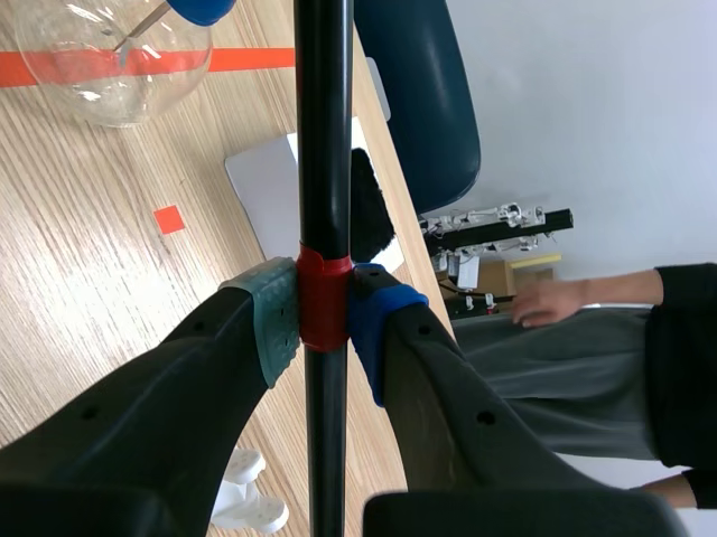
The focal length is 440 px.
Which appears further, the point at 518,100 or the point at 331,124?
the point at 518,100

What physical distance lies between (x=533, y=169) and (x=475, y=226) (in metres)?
0.426

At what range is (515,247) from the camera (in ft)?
7.112

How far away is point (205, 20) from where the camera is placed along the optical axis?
227 mm

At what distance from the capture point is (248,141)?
0.409 m

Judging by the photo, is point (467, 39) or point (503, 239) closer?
point (467, 39)

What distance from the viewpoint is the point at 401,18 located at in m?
0.658

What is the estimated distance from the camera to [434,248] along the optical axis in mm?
2320

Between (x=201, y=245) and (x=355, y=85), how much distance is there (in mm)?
339

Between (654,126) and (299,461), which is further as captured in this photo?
(654,126)

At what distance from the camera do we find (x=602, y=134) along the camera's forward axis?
156.9 centimetres

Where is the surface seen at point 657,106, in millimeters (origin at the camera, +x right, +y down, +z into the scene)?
(967, -530, 1436)

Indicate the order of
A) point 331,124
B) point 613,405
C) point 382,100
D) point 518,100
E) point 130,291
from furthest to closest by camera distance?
point 518,100 > point 613,405 > point 382,100 > point 130,291 > point 331,124

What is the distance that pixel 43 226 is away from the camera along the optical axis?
263mm

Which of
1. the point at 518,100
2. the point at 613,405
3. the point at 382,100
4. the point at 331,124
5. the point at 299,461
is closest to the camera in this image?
the point at 331,124

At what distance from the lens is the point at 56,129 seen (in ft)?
0.902

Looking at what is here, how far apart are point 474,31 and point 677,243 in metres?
1.377

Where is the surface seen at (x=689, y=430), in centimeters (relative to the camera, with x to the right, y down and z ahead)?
(67.5, 34.2, 90.0)

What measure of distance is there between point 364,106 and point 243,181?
275 mm

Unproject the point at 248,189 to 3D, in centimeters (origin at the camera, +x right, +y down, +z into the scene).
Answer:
(-10.3, -6.7, 38.4)

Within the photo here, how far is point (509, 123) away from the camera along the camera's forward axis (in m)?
1.614

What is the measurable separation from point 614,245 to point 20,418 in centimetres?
229.2

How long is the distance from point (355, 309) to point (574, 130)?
5.660 feet
